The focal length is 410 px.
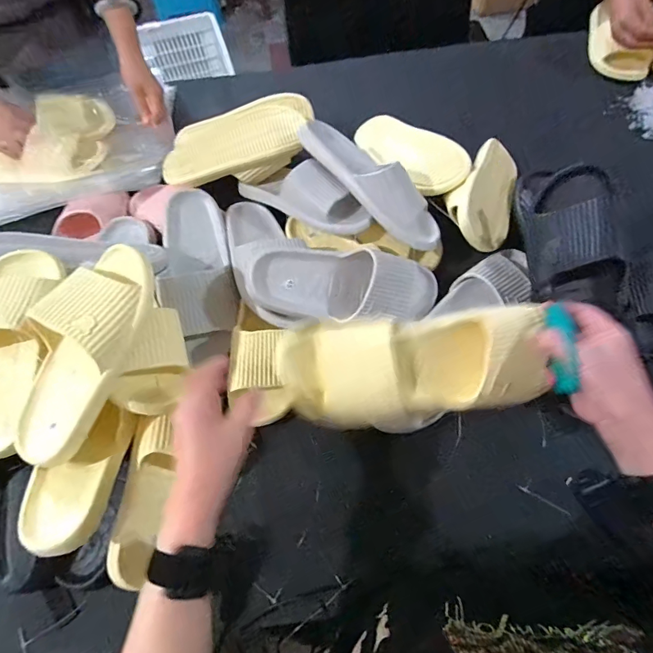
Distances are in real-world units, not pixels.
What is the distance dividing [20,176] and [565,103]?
111.4cm

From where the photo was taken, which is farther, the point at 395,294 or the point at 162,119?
the point at 162,119

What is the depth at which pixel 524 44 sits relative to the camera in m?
0.951

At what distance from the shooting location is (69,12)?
0.757 m

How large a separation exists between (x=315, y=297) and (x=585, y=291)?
0.355m

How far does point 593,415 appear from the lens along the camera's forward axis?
1.214 ft

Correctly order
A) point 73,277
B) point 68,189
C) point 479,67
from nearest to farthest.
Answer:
point 73,277 < point 68,189 < point 479,67

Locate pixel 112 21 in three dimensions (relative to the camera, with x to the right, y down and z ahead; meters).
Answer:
(-0.384, -0.546, 0.738)

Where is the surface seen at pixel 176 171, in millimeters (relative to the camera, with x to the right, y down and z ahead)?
(-252, -261, 692)

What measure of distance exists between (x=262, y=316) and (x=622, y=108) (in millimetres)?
835

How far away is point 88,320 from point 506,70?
1087mm

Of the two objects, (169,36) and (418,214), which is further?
(169,36)

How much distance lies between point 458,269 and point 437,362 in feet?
1.244

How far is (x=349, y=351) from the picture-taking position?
0.431 meters

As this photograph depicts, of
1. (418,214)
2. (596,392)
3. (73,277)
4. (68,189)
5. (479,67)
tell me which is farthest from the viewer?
(479,67)

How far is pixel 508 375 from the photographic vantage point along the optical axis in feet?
1.339

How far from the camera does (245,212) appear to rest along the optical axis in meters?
0.687

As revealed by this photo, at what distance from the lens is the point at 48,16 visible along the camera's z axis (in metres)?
0.753

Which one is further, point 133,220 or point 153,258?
point 133,220

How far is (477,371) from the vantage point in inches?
15.87

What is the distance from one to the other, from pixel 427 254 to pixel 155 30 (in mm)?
1819

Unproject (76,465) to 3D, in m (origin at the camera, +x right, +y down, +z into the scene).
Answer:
(-0.280, 0.155, 0.461)

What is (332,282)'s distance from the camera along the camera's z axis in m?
0.572
